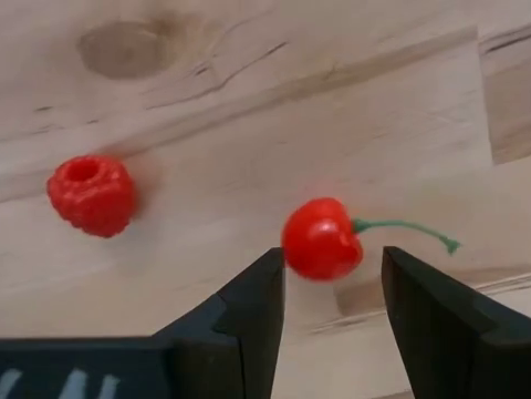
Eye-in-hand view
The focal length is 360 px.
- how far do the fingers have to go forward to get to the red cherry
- 0.6 centimetres
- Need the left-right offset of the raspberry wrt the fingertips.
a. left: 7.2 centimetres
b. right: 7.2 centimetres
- a.
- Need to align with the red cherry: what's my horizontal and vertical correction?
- left: 0.5 centimetres; up: 0.4 centimetres
